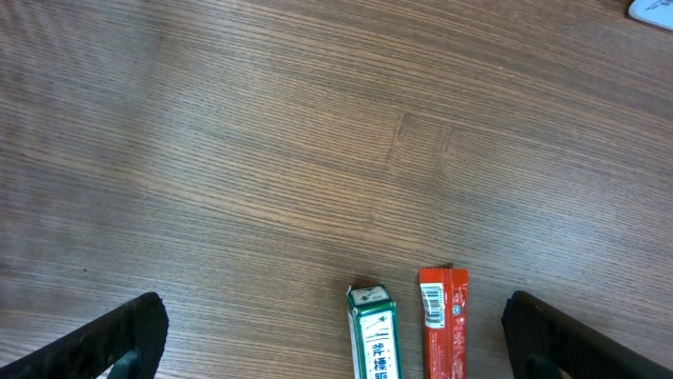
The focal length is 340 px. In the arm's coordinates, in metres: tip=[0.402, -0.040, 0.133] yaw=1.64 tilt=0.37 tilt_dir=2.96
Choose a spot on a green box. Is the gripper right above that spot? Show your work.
Green box: pixel (372, 306)
Spot straight below the gripper: (315, 218)
Gap right in the image ≈ 0.036 m
Gap up in the image ≈ -0.055 m
Image right, in the arm's axes = (cos(yaw), sin(yaw)) = (cos(1.64), sin(1.64)) = (-0.069, 0.998)
Image up, in the arm's axes = (-sin(yaw), cos(yaw)) = (-0.998, -0.069)
Move = gap right × image right + gap up × image up = 0.036 × (-0.069, 0.998) + (-0.055) × (-0.998, -0.069) = (0.052, 0.040) m
Target = tip + move = (0.402, -0.040) + (0.052, 0.040) = (0.454, 0.000) m
Length of the move = √(0.052² + 0.040²) = 0.066 m
Lined up (within 0.02 m)? 0.066 ≥ 0.02, so no
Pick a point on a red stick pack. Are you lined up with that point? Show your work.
Red stick pack: pixel (443, 280)
Spot straight below the gripper: (315, 218)
Gap right in the image ≈ 0.092 m
Gap up in the image ≈ -0.045 m
Image right, in the arm's axes = (cos(yaw), sin(yaw)) = (cos(1.64), sin(1.64)) = (-0.069, 0.998)
Image up, in the arm's axes = (-sin(yaw), cos(yaw)) = (-0.998, -0.069)
Move = gap right × image right + gap up × image up = 0.092 × (-0.069, 0.998) + (-0.045) × (-0.998, -0.069) = (0.039, 0.095) m
Target = tip + move = (0.402, -0.040) + (0.039, 0.095) = (0.441, 0.055) m
Length of the move = √(0.039² + 0.095²) = 0.103 m
Lined up (within 0.02 m)? 0.103 ≥ 0.02, so no
